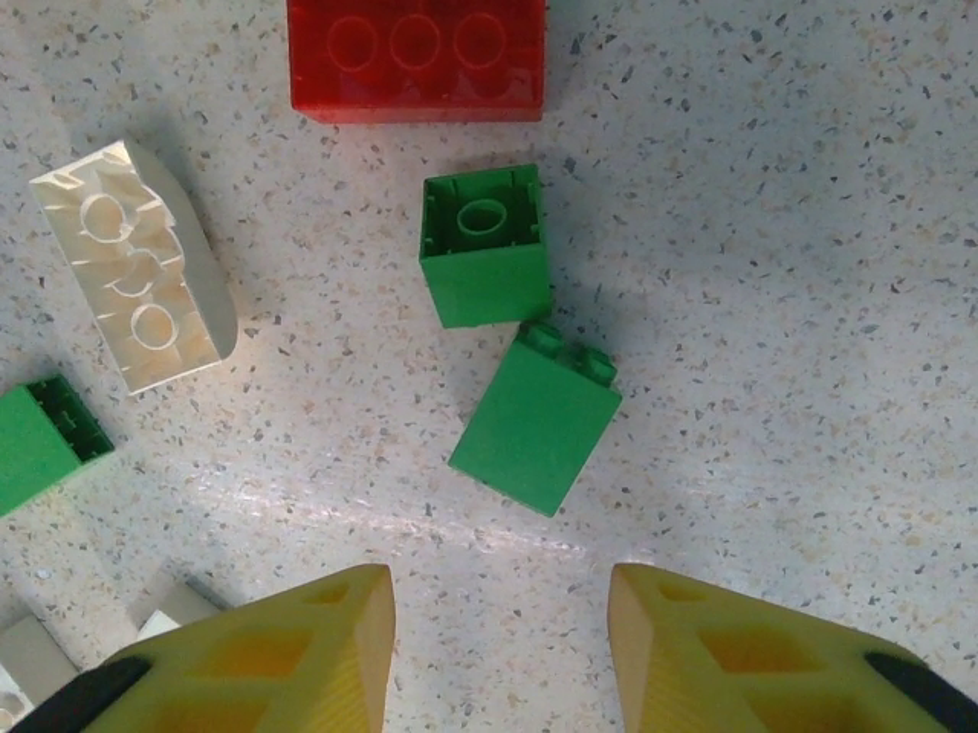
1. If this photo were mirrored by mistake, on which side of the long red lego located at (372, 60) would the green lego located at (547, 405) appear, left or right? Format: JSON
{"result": "left"}
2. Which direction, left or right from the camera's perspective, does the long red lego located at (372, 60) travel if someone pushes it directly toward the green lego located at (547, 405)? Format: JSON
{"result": "right"}
